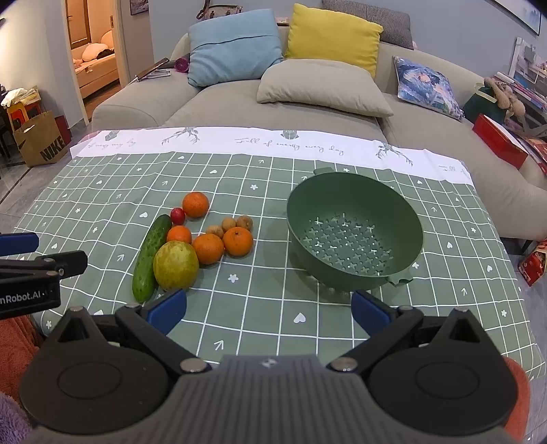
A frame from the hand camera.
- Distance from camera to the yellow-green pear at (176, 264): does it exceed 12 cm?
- Yes.
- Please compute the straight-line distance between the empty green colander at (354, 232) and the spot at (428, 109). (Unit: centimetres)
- About 89.2 cm apart.
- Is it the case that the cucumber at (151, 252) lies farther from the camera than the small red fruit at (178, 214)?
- No.
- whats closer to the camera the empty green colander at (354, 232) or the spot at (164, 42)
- The closer one is the empty green colander at (354, 232).
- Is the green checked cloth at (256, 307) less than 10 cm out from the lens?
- No.
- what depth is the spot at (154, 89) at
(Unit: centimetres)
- Somewhere near 79.9 cm.
